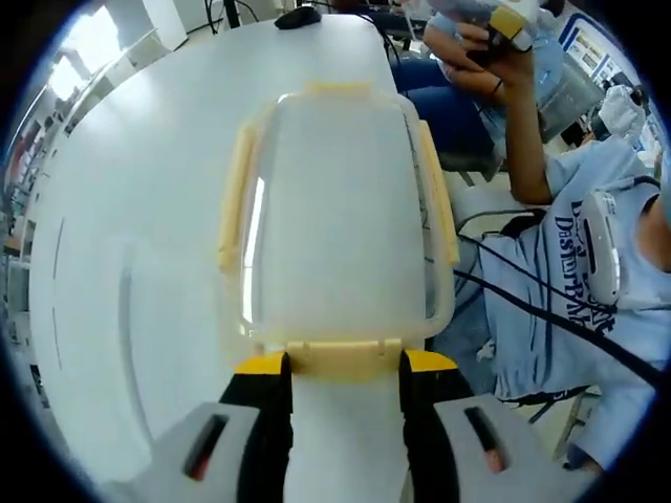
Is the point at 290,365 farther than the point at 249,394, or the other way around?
the point at 290,365

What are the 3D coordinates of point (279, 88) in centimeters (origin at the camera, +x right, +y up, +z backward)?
(-6.4, 16.7, -17.6)

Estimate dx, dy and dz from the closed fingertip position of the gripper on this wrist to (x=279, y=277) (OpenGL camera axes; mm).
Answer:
(-36, 34, -8)

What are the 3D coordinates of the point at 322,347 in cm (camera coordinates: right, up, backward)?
(-1.0, -5.1, -10.8)

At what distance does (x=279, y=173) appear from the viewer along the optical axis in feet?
0.496

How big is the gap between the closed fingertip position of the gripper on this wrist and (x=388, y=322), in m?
0.032

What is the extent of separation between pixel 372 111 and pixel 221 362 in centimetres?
23.1

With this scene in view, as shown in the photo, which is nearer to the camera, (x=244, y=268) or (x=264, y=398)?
(x=264, y=398)

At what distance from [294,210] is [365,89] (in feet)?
0.469

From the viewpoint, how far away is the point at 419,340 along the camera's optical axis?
0.123 metres

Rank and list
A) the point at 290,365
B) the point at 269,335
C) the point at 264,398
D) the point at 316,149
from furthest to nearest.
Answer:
the point at 316,149, the point at 269,335, the point at 290,365, the point at 264,398

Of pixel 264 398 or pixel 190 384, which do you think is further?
pixel 190 384

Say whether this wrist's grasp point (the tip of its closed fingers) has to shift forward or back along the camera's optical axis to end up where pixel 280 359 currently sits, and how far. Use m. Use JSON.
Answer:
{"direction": "back", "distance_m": 0.031}

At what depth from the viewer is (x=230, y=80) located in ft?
0.603

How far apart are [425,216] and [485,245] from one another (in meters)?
0.255

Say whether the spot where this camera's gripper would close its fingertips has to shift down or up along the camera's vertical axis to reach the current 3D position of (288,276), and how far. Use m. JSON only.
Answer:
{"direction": "up", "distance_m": 0.035}

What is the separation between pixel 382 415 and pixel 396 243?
0.384 ft

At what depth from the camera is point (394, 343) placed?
0.355 feet

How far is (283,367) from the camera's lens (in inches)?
3.56

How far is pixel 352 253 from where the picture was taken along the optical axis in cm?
13.7

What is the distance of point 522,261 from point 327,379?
363mm

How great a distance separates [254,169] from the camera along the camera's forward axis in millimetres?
151

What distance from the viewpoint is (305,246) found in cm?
13.8

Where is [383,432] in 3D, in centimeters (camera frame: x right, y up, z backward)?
(2.9, -12.5, -11.1)

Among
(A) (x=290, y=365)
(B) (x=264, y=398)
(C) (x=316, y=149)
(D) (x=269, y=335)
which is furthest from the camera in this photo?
(C) (x=316, y=149)

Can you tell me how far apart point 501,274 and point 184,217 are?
405mm

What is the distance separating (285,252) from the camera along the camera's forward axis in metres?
0.137
